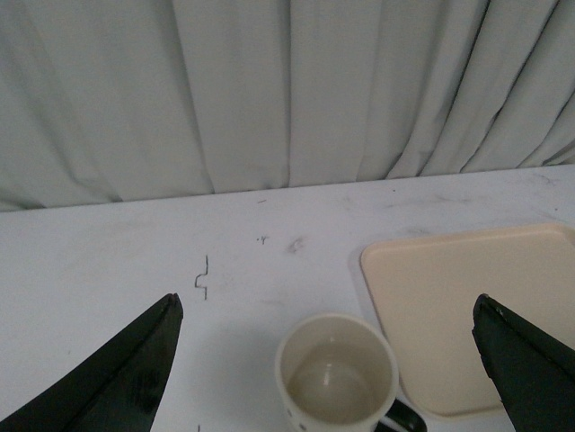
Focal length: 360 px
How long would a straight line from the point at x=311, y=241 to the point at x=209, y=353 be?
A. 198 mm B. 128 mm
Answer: A
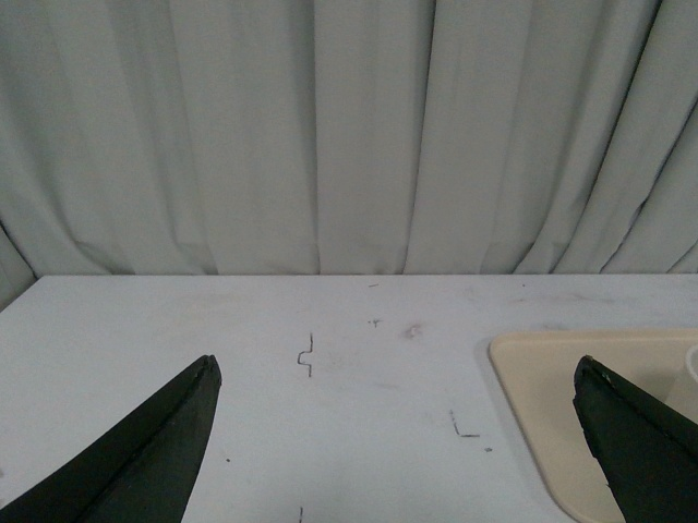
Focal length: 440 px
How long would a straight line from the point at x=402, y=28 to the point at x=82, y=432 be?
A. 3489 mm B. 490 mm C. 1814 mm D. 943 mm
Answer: B
